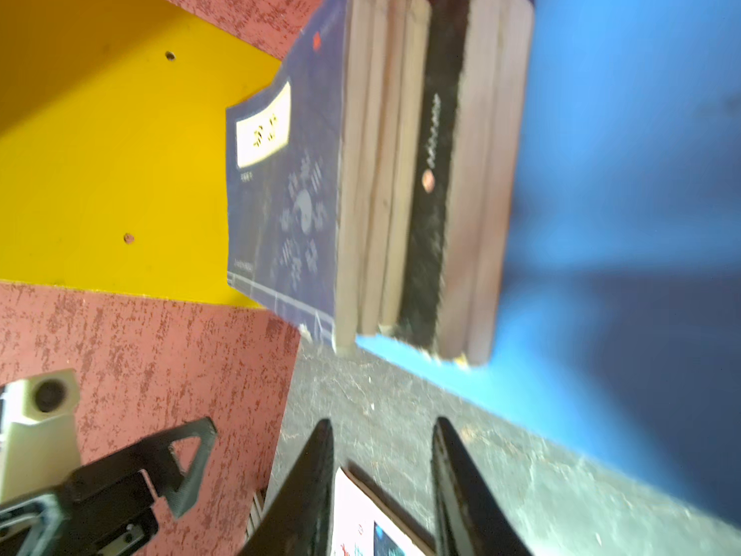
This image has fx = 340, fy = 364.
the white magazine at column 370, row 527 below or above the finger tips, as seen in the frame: Below.
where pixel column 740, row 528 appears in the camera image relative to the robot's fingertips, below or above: Below.
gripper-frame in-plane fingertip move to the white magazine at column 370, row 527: Left 0.004 meters, down 0.321 meters.
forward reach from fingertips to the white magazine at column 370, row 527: 0.132 meters.
